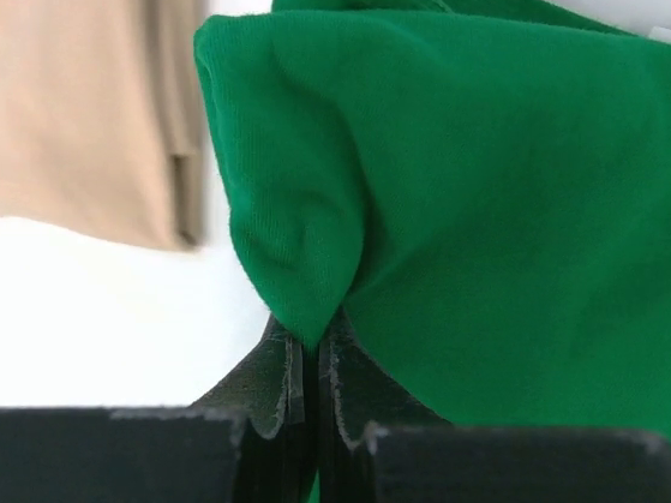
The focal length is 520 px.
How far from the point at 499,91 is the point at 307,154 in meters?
0.050

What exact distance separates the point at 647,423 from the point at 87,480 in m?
0.162

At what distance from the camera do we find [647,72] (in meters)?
0.131

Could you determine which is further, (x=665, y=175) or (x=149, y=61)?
(x=149, y=61)

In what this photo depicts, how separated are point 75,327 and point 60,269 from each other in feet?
0.118

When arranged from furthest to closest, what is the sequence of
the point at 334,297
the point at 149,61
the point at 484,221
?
the point at 149,61, the point at 484,221, the point at 334,297

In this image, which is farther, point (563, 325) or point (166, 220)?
point (166, 220)

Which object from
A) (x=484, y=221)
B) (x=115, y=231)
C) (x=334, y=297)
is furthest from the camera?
(x=115, y=231)

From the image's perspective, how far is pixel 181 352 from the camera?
26.5cm

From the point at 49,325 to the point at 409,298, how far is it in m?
0.271

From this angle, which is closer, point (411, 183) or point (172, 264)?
point (411, 183)

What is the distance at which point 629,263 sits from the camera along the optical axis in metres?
0.144

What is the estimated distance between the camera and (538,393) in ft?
0.497

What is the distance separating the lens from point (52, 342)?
0.324 m

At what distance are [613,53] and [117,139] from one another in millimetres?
196

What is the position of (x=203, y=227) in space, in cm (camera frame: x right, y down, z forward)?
(-6.3, -1.1, 24.5)

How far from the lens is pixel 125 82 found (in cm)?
21.6

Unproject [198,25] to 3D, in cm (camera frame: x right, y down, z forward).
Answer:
(-5.9, -9.7, 22.0)

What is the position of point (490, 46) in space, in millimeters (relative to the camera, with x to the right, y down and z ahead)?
(36, -48, 123)

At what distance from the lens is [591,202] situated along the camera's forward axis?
0.140 meters

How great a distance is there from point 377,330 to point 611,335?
2.63 inches

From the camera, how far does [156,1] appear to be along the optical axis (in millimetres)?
208

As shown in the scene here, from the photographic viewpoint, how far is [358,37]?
0.114 metres
